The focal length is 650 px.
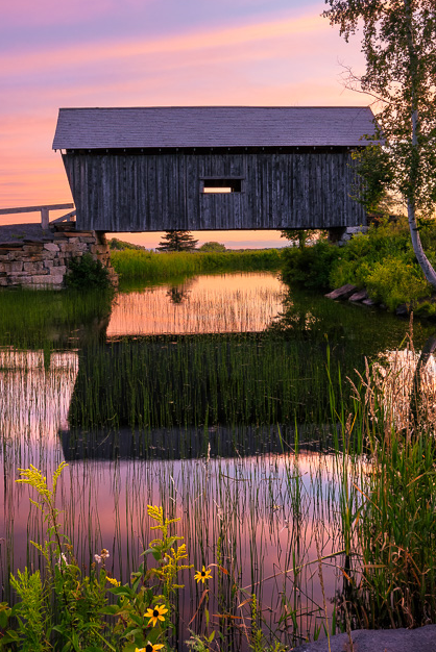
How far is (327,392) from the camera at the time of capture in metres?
7.81

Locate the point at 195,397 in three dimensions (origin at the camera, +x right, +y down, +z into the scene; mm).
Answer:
(-272, 811, 7678)

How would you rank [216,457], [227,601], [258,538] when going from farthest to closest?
[216,457], [258,538], [227,601]

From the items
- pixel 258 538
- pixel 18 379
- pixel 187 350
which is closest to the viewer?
pixel 258 538

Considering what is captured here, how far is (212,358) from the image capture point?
32.8 ft

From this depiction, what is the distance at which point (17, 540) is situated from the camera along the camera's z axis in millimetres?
4090

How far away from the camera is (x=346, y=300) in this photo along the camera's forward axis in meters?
19.2

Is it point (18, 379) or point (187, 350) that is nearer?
point (18, 379)

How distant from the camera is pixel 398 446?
4.14 metres

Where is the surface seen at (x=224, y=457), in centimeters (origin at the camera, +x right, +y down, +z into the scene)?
(5, 108, 554)

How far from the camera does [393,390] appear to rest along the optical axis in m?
4.38

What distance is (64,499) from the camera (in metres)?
4.66

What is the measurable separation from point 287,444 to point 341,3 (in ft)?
50.5

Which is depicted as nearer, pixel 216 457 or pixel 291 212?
pixel 216 457

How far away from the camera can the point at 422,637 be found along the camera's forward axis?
288 cm

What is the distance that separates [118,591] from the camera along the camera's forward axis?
2209 millimetres

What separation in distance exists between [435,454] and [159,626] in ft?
9.20

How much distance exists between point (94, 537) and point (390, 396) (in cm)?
206

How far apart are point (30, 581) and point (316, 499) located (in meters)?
2.74

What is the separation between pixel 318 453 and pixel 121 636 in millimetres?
3601

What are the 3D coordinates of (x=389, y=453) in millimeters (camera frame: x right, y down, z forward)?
(1007, 739, 4001)

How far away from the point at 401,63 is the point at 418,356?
34.9 ft

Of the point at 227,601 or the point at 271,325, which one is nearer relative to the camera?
the point at 227,601
